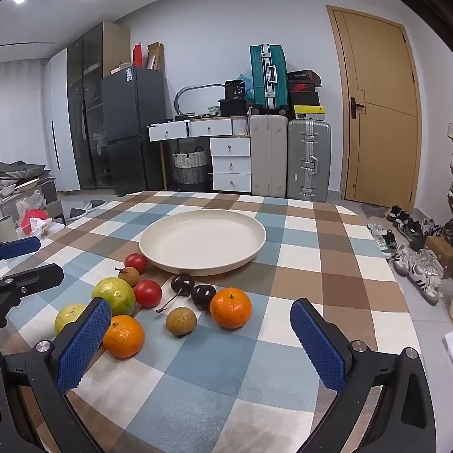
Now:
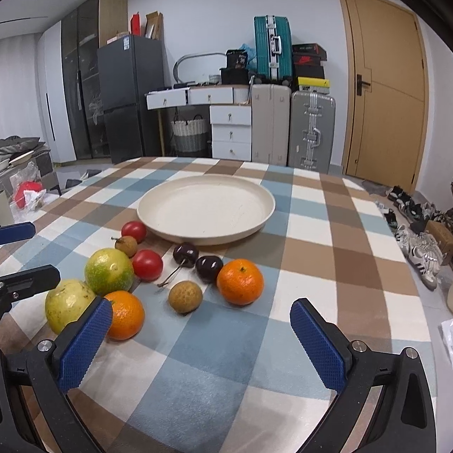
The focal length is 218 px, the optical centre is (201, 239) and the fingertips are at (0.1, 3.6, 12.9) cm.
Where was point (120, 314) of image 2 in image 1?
[123, 334]
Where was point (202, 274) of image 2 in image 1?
[197, 301]
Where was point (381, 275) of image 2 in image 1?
[369, 296]
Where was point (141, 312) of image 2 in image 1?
[141, 334]
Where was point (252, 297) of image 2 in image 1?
[241, 321]
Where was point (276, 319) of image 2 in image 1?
[265, 341]
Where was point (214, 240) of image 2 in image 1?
[209, 270]
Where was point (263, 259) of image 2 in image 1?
[253, 287]
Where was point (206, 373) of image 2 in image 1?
[199, 388]
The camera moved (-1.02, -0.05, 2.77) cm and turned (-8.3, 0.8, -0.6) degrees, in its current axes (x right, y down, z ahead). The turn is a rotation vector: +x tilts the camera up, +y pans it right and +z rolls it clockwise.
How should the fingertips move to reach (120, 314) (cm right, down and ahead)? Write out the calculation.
Same point in image 1: (123, 334)
Lens distortion: too large to triangulate
Depth: about 17.0 cm
Right of the camera: about -6.9 cm
Down from the camera: about 6.4 cm
From the fingertips = (right, down, depth) - fingertips = (-6.9, 6.4, 17.0) - (0.1, 3.6, 12.9) = (-7.0, 2.8, 4.1) cm
Would closing now pinch that exact spot? no
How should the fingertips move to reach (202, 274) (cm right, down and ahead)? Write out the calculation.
Same point in image 1: (197, 301)
Lens distortion: small
With the camera's turn undone = (197, 301) rotated by (8.3, -0.8, 0.6) degrees = (194, 268)
Shift in x = 194 - 202 = -8 px, too small to triangulate
Depth: about 23.4 cm
Right of the camera = (x - centre x) * depth / focal length = (202 - 201) * 23.4 / 218 = 0.1 cm
Down from the camera = (y - centre y) * depth / focal length = (274 - 239) * 23.4 / 218 = 3.8 cm
From the fingertips = (right, down, depth) - fingertips = (0.1, 3.8, 23.4) - (0.1, 3.6, 12.9) = (0.0, 0.2, 10.5) cm
Would closing now pinch that exact spot? no
